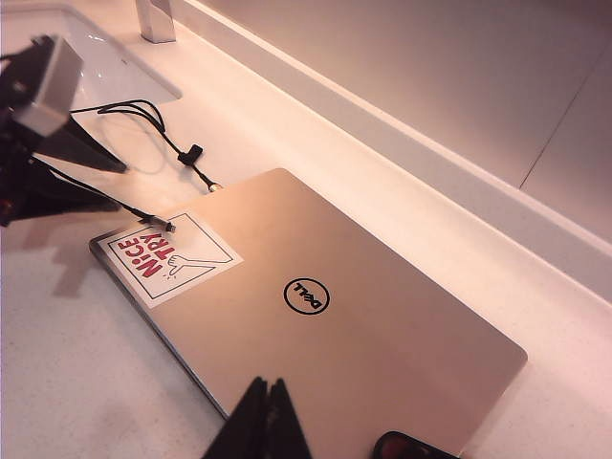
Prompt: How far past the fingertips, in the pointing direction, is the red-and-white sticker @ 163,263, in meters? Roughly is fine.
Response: 0.24 m

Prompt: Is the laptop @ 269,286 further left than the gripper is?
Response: yes

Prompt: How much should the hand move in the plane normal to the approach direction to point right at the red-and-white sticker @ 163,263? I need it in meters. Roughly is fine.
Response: left: 0.12 m and down: 0.14 m

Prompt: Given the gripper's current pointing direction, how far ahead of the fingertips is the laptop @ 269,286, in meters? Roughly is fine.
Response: 0.23 m

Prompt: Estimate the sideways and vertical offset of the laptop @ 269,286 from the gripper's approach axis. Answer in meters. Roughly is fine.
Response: left: 0.03 m and down: 0.16 m

